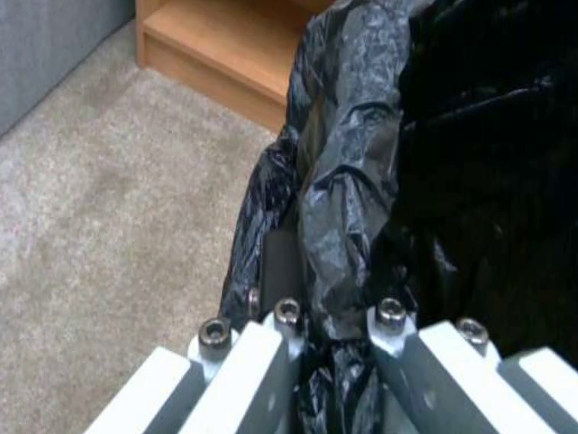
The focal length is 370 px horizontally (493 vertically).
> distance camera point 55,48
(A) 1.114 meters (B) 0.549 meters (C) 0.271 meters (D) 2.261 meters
B
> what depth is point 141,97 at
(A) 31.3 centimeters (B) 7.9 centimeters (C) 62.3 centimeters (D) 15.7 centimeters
C
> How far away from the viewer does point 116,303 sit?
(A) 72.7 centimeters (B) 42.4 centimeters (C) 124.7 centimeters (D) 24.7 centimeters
B
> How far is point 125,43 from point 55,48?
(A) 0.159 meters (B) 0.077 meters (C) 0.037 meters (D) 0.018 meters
A
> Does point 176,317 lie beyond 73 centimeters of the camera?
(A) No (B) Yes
A
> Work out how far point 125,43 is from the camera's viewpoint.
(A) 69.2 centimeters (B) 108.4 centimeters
A
